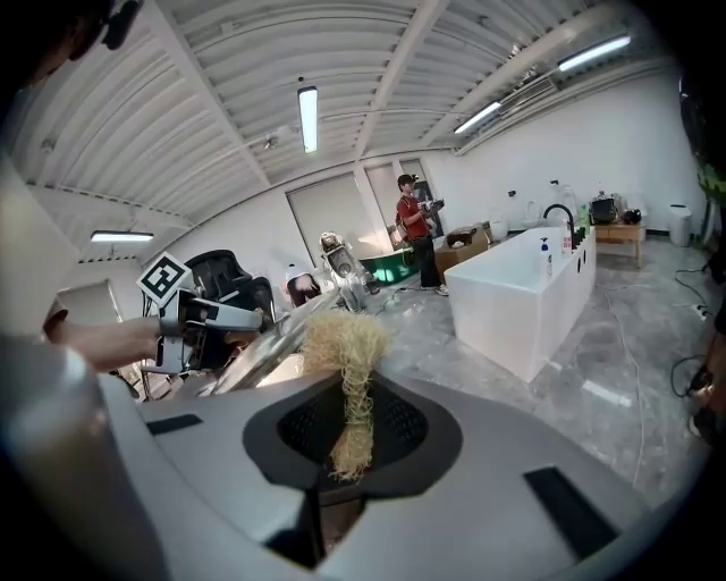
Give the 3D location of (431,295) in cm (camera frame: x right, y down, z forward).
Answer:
(90.7, 13.0, 216.4)

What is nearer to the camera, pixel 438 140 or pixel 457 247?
pixel 457 247

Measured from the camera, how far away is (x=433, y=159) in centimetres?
350.9

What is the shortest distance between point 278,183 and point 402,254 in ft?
9.098

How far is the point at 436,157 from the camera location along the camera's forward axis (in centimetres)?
350.9

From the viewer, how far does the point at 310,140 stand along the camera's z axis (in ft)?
5.875

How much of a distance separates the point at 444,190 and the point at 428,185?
0.411m

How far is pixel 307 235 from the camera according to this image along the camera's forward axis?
10.844 feet

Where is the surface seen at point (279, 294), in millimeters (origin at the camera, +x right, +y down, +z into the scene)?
(-1665, 175, 3219)

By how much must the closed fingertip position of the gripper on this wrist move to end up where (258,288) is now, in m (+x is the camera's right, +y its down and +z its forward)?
(-0.516, -0.038, 0.669)

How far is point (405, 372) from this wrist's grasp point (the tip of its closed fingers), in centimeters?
125.5

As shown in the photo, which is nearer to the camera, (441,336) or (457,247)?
(441,336)

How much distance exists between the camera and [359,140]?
8.523 feet

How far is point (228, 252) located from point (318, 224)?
113.49 inches

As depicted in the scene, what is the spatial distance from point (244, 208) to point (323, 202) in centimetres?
162.9

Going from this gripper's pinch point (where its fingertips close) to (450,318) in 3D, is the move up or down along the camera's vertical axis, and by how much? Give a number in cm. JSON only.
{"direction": "down", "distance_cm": 26.7}

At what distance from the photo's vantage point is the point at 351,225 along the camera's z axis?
11.510 ft

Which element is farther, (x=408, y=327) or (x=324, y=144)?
(x=324, y=144)

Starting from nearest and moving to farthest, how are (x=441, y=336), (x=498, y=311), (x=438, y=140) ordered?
(x=498, y=311)
(x=441, y=336)
(x=438, y=140)

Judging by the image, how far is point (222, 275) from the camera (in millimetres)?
591

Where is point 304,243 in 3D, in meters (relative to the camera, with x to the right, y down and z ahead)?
(-1.172, -0.851, 3.284)

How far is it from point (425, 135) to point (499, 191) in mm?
2156

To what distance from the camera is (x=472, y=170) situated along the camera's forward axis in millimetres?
3459

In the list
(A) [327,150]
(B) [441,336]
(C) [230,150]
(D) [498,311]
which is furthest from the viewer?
(A) [327,150]

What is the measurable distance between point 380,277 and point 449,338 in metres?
1.969

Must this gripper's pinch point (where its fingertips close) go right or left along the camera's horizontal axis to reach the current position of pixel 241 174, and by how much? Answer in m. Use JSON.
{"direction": "left", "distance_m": 2.054}

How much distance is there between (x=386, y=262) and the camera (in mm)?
3051
